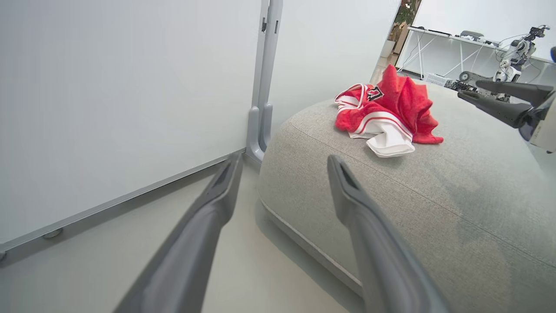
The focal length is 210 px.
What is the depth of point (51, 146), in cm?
36.5
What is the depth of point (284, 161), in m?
0.442
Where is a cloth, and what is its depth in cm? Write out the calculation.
Location: (383, 115)
Edge pixels: (374, 86), (397, 155)
Size in pixels = √((397 − 374)² + (155 − 86)²) = 73 px
True size ≈ 12.7 cm
Depth = focal length × true size / size in pixels = 210 × 12.7 / 73 = 36.5 cm
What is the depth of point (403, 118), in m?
0.351
